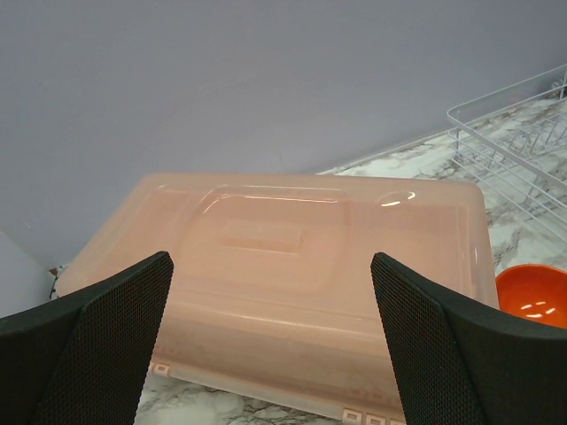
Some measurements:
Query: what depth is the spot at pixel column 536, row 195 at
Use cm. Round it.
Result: 58 centimeters, roughly.
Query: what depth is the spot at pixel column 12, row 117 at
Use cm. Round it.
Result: 51 centimeters, roughly.
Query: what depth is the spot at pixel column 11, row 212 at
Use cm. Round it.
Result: 60 centimeters, roughly.
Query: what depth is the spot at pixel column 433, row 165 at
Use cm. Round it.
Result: 68 centimeters, roughly.
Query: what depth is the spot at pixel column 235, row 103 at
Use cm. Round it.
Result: 59 centimeters, roughly.
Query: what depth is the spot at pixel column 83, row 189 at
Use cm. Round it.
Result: 61 centimeters, roughly.
